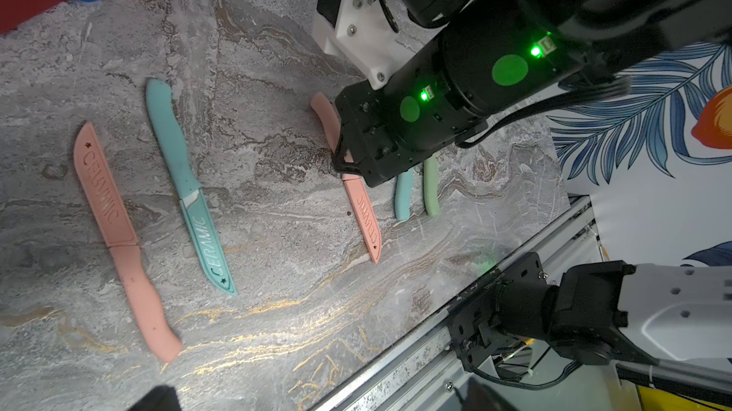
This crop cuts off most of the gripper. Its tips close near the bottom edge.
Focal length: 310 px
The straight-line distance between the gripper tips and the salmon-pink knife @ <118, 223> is 20.3 cm.
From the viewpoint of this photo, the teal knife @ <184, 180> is 24.1 cm away.
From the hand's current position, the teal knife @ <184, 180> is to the left.
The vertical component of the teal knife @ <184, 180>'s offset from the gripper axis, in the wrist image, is 1.2 cm up.
